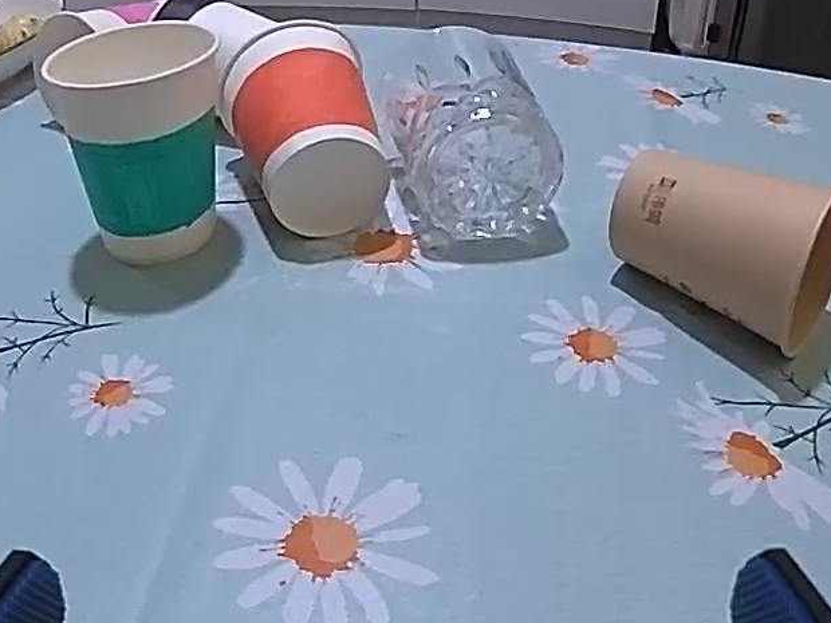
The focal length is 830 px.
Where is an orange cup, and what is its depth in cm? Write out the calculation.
Location: (299, 113)
Edges: (244, 149), (373, 112)
Apparent size = sqrt((373 - 244)^2 + (149 - 112)^2) = 134 px
Real size ≈ 6.0 cm
Distance = focal length * real size / apparent size = 830 * 6.0 / 134 = 37.2 cm
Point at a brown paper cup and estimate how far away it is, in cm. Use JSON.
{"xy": [752, 247], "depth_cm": 28.5}
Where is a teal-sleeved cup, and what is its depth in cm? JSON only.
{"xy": [134, 95], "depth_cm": 29.6}
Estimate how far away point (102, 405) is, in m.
0.293
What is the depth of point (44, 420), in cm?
28.7
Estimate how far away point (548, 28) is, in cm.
163.5
